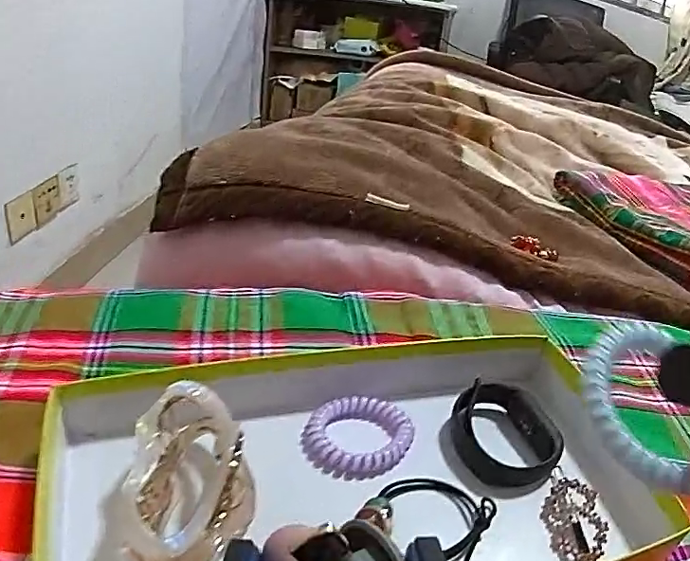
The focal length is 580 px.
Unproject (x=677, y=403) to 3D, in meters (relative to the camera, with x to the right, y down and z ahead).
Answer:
(0.098, 0.031, 0.148)

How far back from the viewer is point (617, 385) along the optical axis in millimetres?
351

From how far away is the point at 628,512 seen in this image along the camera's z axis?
0.251 meters

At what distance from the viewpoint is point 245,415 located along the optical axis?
0.288m

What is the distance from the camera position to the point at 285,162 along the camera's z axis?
55.4cm

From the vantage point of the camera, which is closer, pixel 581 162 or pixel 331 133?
pixel 331 133

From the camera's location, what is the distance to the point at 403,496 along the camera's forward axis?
25.3 centimetres

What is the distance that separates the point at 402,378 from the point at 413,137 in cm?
46.8

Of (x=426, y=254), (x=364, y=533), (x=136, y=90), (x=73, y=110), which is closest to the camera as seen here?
(x=364, y=533)

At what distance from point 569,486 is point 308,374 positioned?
0.474 feet

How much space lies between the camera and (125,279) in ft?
4.518

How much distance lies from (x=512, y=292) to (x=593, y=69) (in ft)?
6.498

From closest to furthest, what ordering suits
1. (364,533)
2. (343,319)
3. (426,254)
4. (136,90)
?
(364,533) < (343,319) < (426,254) < (136,90)

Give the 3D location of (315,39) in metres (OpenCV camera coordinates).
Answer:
(-0.113, -0.997, 2.245)

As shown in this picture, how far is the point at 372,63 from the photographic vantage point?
2229 millimetres

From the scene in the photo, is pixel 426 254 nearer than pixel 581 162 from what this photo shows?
Yes

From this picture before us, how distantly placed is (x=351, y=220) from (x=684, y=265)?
42.6cm

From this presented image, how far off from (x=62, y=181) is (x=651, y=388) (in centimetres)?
121.2

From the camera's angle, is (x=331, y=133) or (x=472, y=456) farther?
(x=331, y=133)

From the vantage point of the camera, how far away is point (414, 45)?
2233 millimetres

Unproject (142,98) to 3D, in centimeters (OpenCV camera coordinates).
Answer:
(-53.1, -51.3, 146.1)

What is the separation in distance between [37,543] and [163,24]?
5.189 ft

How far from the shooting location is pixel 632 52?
2.168m
